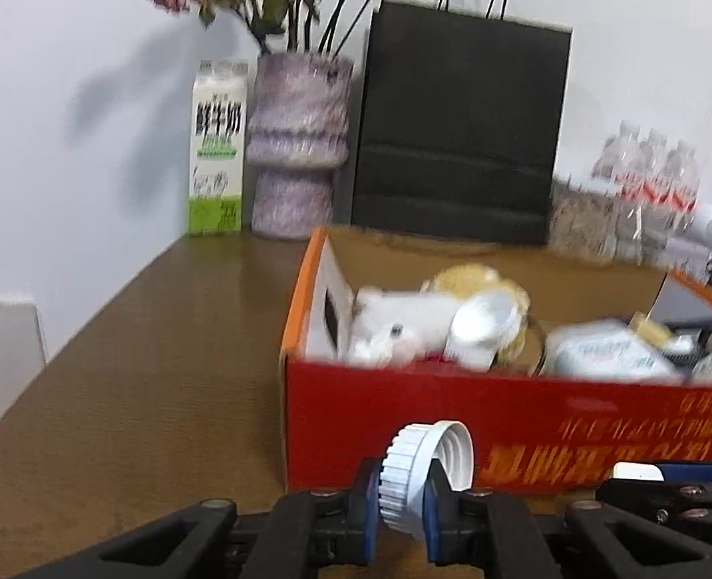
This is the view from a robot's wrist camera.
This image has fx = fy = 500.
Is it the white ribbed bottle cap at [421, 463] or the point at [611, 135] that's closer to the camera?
The white ribbed bottle cap at [421, 463].

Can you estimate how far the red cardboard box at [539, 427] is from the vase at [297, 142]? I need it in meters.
0.490 m.

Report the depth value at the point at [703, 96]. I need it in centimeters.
66.7 cm.

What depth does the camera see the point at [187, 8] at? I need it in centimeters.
47.3 cm.

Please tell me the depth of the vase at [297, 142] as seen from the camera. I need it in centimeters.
59.3 cm.

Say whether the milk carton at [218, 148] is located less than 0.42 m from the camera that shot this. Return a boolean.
False

